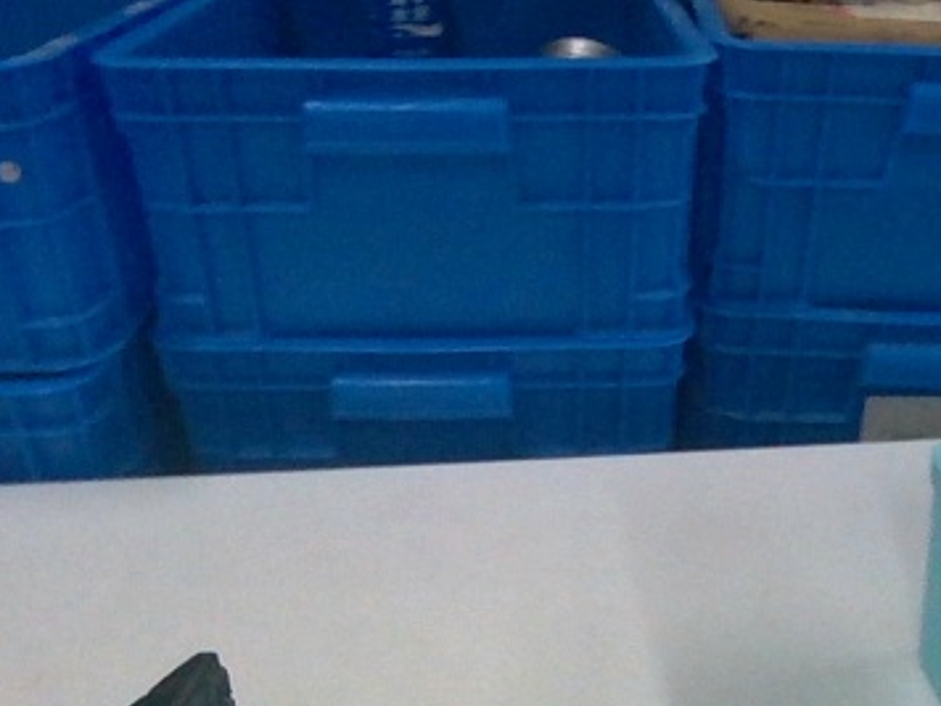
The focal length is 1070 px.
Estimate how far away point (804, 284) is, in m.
0.651
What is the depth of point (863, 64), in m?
0.585
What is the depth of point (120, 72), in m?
0.531
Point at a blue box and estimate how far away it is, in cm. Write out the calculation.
Position in the image: (498, 189)
Edges: (131, 147), (694, 140)
Apparent span = √((694 - 131)² + (147 - 140)²) = 563 px
True span ≈ 29.4 cm
Depth = focal length × true span / apparent span = 1070 × 29.4 / 563 = 55.9 cm
